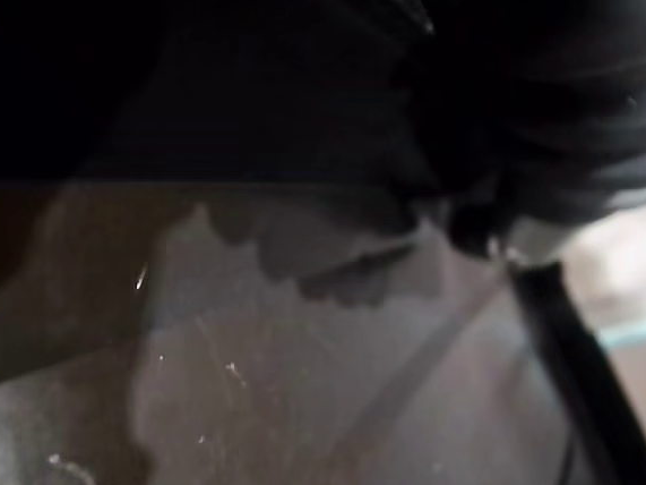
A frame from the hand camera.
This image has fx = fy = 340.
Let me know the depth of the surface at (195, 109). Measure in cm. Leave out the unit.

6.9

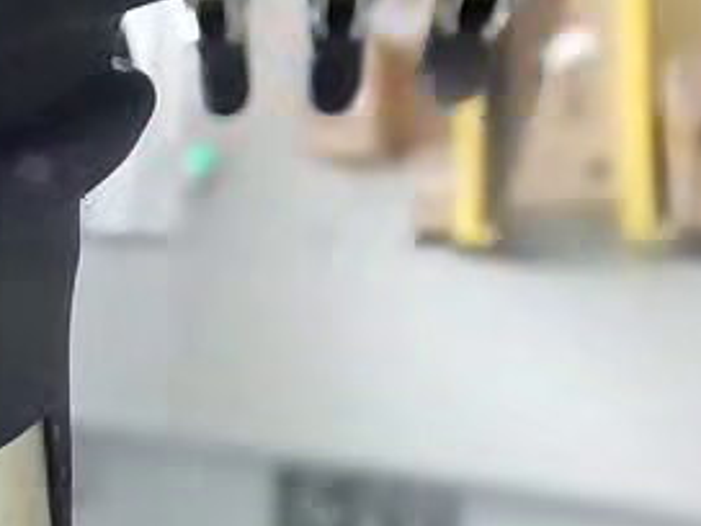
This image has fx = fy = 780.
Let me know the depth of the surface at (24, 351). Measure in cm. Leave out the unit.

7.9

